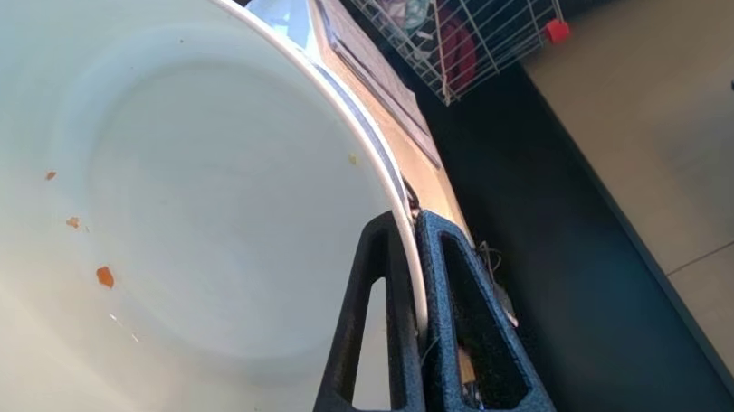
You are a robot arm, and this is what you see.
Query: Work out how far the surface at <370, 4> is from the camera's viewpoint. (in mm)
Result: 901 millimetres.
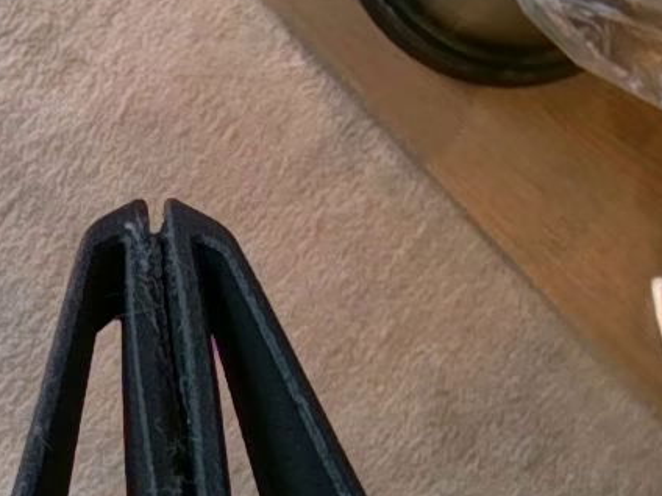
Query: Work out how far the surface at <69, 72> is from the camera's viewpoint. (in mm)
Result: 676 millimetres.
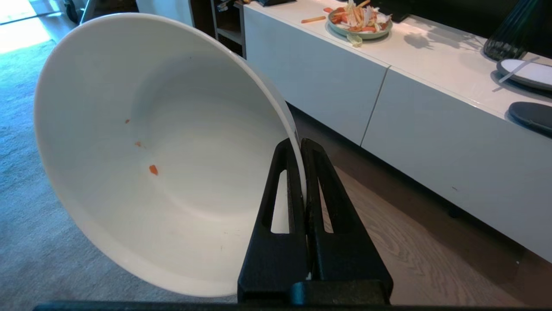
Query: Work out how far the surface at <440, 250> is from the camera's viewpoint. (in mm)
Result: 832 millimetres.
